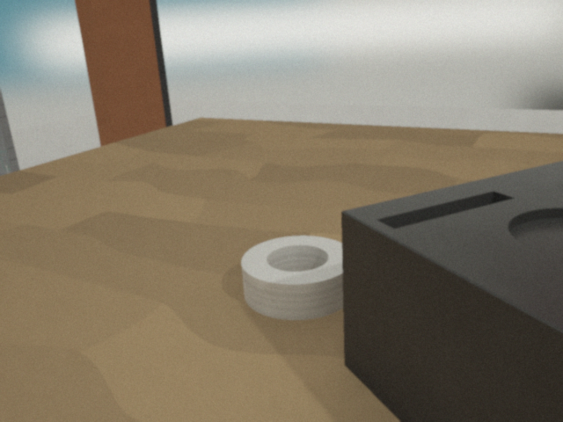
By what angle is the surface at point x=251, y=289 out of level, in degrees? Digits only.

90

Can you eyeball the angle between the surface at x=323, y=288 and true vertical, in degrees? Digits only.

0

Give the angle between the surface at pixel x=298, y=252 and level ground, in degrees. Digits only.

90

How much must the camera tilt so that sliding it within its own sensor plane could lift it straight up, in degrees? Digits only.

20

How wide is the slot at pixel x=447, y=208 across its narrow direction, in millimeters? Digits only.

10

